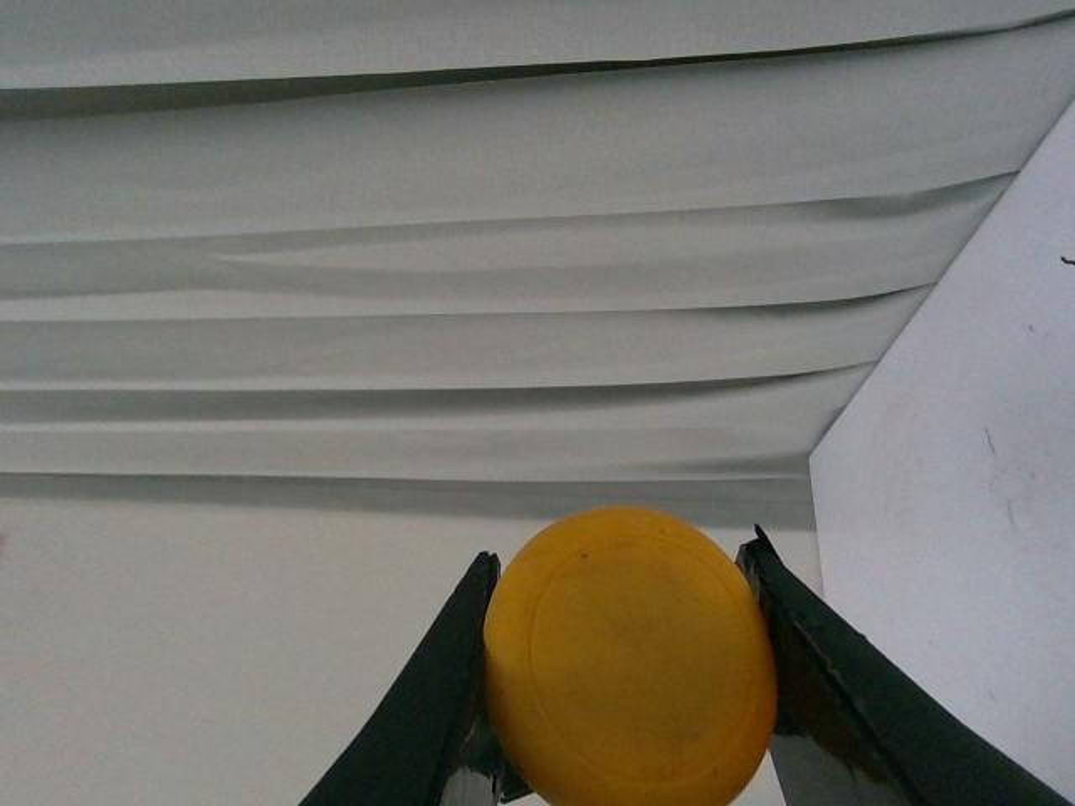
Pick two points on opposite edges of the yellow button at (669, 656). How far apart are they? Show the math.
Actual size ≈ 3.5 cm
Endpoints: (487, 656), (771, 656)
Size in the image = 771 − 487 = 284 px
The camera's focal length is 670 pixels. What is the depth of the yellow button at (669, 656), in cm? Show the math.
Distance = focal length × actual size ÷ size in the image = 670 × 3.5 ÷ 284 = 8.3 cm
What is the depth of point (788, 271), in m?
0.469
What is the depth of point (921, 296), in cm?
52.0
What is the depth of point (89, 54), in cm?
28.8
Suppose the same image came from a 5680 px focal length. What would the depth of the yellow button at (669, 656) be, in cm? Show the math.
Distance = focal length × actual size ÷ size in the image = 5680 × 3.5 ÷ 284 = 70.0 cm
